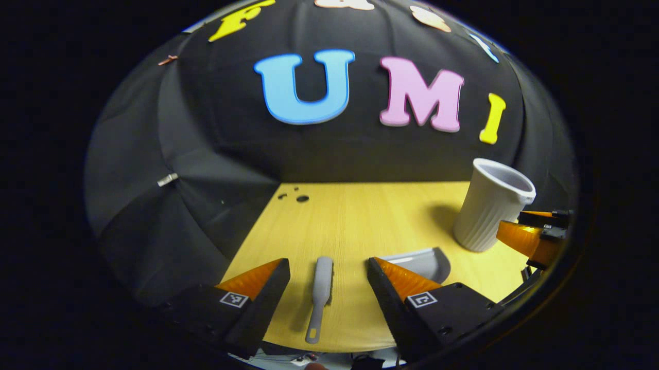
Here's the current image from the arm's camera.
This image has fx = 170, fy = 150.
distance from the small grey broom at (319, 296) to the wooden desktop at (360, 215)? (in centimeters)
35.8 cm.
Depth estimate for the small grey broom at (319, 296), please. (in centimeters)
26.6 cm.
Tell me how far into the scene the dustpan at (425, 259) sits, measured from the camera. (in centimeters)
35.2 cm.
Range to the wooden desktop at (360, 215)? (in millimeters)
569 mm.
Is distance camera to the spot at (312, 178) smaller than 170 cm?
Yes.
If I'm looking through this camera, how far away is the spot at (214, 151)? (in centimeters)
61.1 cm.
